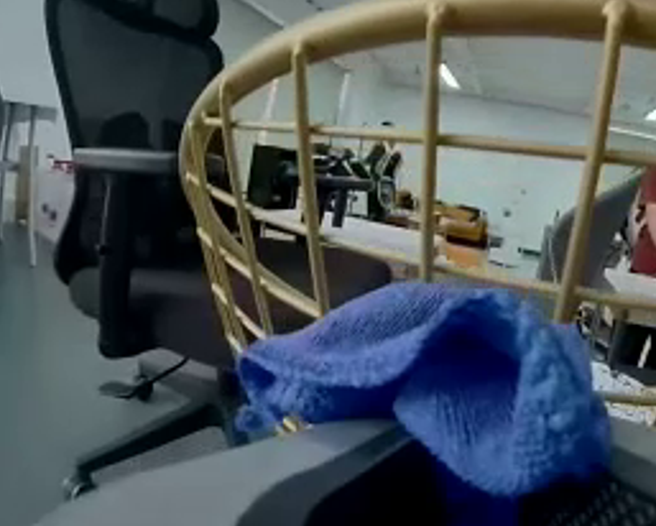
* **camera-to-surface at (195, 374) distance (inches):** 40
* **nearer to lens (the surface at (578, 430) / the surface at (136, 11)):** surface at (578, 430)
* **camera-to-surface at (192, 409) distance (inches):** 34
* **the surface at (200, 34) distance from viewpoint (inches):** 38
